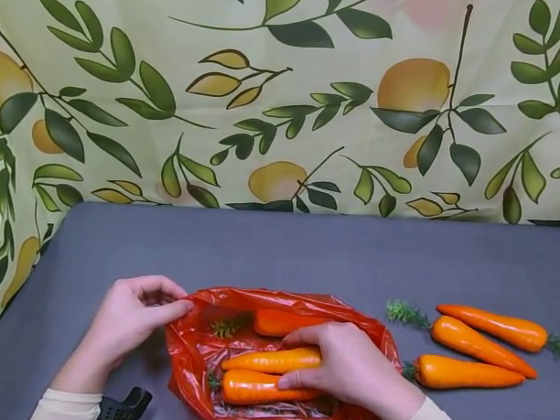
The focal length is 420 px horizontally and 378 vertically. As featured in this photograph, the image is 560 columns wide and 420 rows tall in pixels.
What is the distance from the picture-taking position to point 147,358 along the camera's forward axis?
0.63 metres

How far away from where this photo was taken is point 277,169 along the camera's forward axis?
2.493 feet

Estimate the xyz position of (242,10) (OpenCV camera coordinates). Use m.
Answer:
(-0.047, -0.276, 0.502)

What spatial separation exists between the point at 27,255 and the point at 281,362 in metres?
0.41

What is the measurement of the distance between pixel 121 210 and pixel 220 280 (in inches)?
10.74

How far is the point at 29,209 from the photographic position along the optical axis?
62.0 cm

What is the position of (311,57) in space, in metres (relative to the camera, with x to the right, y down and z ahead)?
(0.044, -0.234, 0.563)

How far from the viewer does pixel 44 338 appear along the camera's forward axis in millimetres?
632

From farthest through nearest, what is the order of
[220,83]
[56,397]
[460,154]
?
[460,154]
[220,83]
[56,397]

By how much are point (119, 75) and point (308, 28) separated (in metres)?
0.28

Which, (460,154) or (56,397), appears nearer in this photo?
(56,397)

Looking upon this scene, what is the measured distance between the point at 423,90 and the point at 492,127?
171mm

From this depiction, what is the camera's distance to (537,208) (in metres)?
0.79

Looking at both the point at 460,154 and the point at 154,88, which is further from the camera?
the point at 460,154

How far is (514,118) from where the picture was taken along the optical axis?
2.159 ft

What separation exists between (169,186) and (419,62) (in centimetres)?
49.4

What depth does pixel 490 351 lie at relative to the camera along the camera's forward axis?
0.62 m

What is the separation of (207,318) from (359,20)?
50.1cm

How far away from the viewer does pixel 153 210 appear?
0.84m

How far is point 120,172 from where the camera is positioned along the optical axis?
77.8cm

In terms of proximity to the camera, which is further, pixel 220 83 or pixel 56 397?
pixel 220 83

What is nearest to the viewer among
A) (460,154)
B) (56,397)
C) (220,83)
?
(56,397)

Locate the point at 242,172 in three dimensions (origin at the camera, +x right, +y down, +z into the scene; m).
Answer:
(-0.067, -0.077, 0.757)
